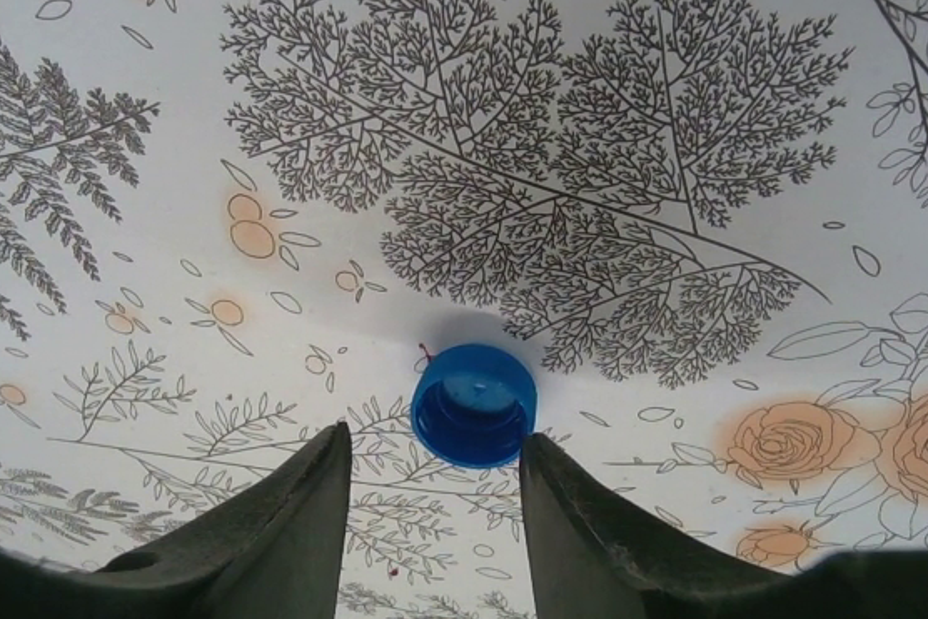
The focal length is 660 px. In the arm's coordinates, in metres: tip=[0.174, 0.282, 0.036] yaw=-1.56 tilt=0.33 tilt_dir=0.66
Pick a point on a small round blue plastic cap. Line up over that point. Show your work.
Small round blue plastic cap: at (474, 397)
Spot straight below the gripper: (452, 388)
Offset right in the image ≈ 0.006 m
Offset up in the image ≈ -0.003 m
Image right, in the arm's axes = (cos(yaw), sin(yaw)) = (cos(-1.56), sin(-1.56)) = (0.011, -1.000)
Image up, in the arm's axes = (-sin(yaw), cos(yaw)) = (1.000, 0.011)
Move = offset right × image right + offset up × image up = 0.006 × (0.011, -1.000) + (-0.003) × (1.000, 0.011) = (-0.003, -0.006) m
New position = tip + move = (0.174, 0.282) + (-0.003, -0.006) = (0.171, 0.276) m
Distance to move = √((-0.003)² + (-0.006)²) = 0.007 m
Lined up already (within 0.02 m)? 0.007 < 0.02, so yes
